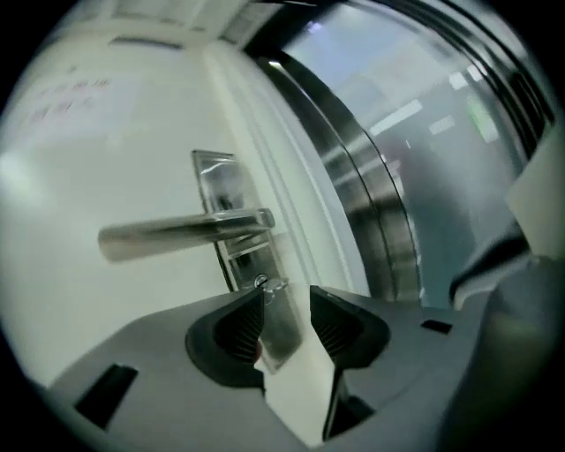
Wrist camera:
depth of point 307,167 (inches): 10
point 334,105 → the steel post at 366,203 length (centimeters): 43
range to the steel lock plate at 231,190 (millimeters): 165
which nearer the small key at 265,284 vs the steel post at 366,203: small key
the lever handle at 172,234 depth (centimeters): 6
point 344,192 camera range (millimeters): 425
